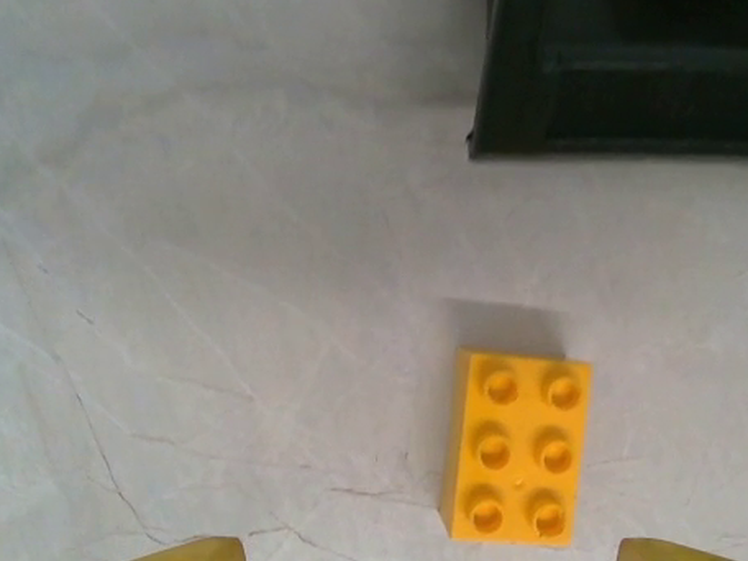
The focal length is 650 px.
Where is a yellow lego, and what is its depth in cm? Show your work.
Position in the image: (514, 458)
Endpoints: (505, 542), (525, 358)
Size in pixels = √((525 - 505)² + (542 - 358)²) = 185 px
Actual size ≈ 4.7 cm
Distance = focal length × actual size / size in pixels = 650 × 4.7 / 185 = 16.5 cm
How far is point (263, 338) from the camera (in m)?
0.171
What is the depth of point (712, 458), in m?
0.190
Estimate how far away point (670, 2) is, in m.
0.178
